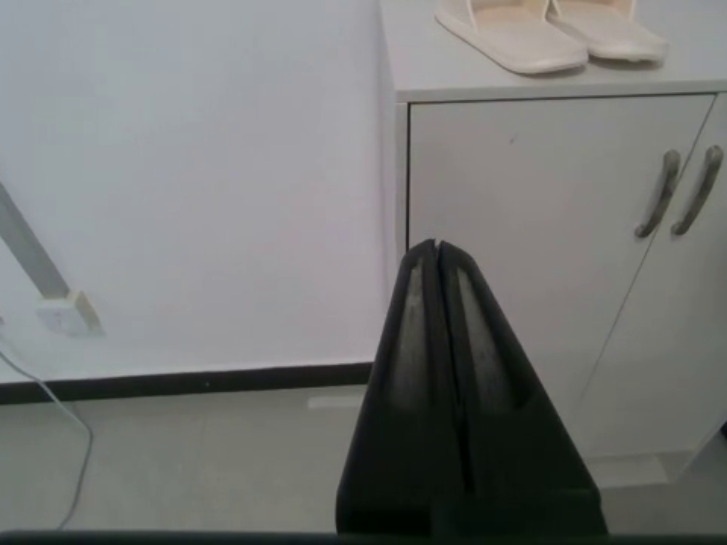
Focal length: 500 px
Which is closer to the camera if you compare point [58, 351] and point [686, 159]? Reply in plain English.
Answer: Point [686, 159] is nearer the lens.
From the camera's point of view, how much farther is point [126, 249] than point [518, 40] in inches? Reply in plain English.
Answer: Point [126, 249] sits 14.7 inches further back.
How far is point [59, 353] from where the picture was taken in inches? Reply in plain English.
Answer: Looks like 34.7 inches.
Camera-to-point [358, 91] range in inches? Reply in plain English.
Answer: It's 23.5 inches away.
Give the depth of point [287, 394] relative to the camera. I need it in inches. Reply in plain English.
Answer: Roughly 37.4 inches.
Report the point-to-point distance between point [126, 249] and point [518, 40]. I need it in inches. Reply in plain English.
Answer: 23.9 inches
